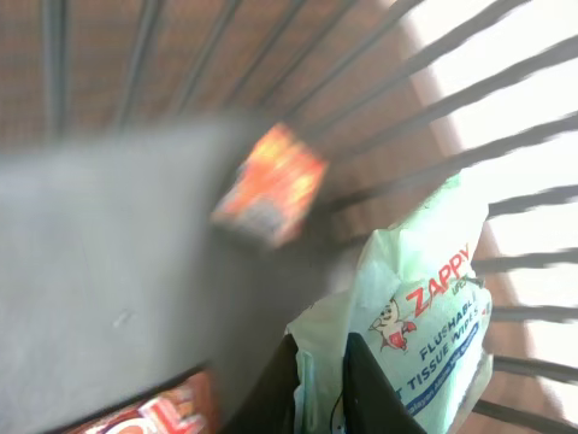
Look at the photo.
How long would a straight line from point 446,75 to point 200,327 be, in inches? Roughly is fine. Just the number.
9

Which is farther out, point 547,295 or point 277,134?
point 277,134

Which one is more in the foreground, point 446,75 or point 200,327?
point 446,75

